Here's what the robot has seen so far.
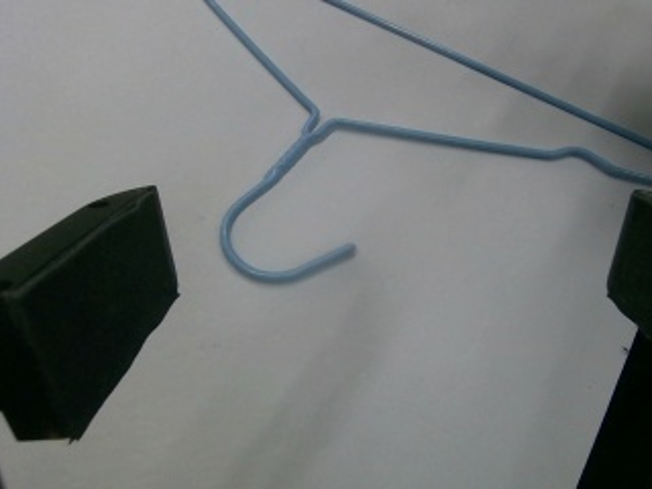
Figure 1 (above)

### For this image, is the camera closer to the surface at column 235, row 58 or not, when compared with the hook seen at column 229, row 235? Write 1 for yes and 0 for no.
0

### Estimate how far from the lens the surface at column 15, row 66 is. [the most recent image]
The camera is 24.8 centimetres from the surface at column 15, row 66.

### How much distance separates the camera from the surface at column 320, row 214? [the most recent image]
I'd estimate 21.2 centimetres.

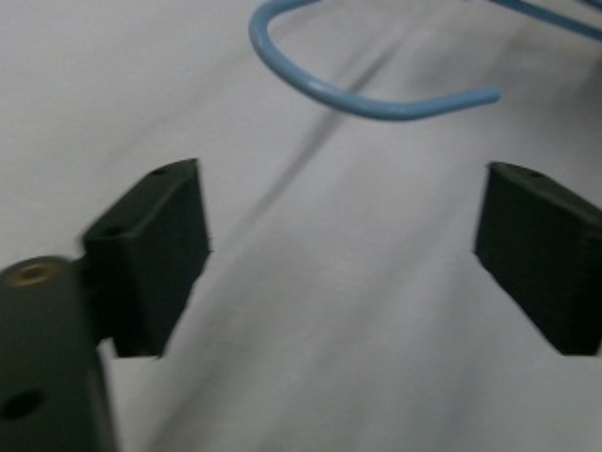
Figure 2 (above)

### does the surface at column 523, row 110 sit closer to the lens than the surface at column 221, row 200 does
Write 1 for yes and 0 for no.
0

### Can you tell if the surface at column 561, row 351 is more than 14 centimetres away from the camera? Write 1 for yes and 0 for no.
0

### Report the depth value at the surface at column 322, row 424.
Roughly 11.8 centimetres from the viewpoint.

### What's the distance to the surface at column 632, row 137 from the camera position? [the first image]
The depth is 25.4 centimetres.

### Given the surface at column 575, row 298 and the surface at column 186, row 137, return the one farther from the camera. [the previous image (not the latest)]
The surface at column 186, row 137 sits farther back.

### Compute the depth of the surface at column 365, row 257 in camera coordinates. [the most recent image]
Around 13.8 centimetres.

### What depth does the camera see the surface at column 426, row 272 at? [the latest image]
13.9 centimetres from the camera.

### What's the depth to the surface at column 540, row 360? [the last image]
Somewhere near 13.1 centimetres.

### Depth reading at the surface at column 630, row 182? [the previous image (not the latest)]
23.8 centimetres.

